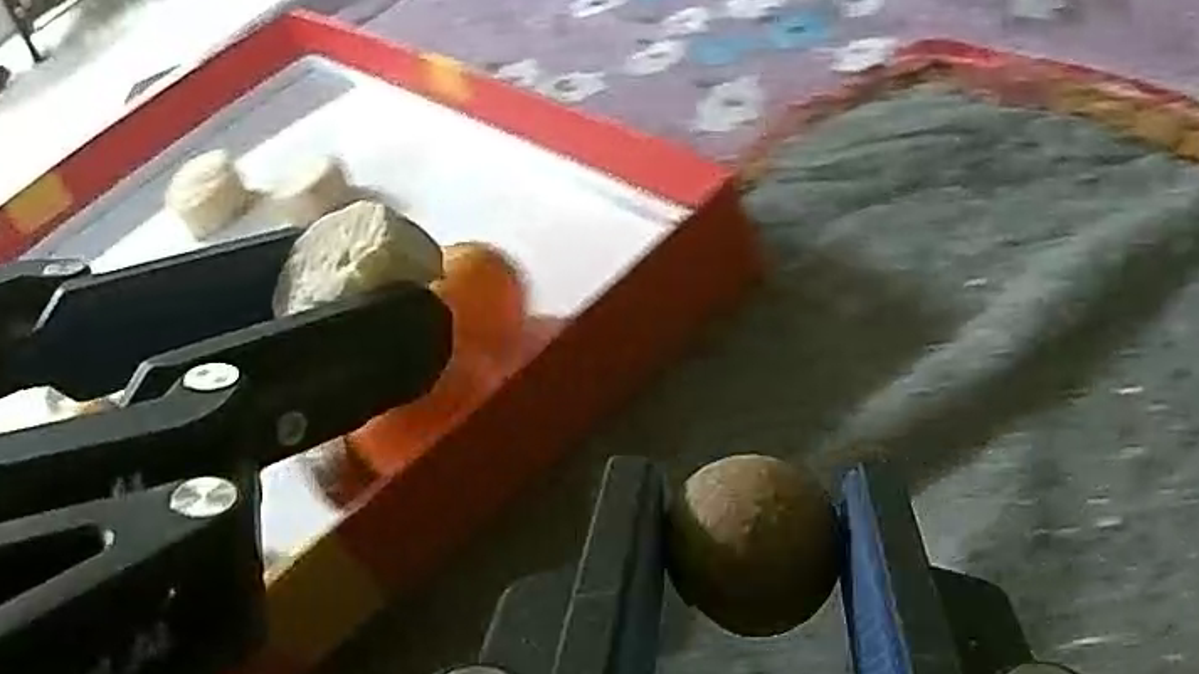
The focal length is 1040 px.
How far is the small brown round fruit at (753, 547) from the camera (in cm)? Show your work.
Real size ≈ 2.1 cm
Edges: (753, 454), (753, 637)
Apparent size = 637 − 454 = 183 px
Distance from the camera = focal length × real size / apparent size = 1040 × 2.1 / 183 = 11.9 cm
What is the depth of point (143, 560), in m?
0.079
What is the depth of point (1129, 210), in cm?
24.7
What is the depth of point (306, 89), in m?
0.391
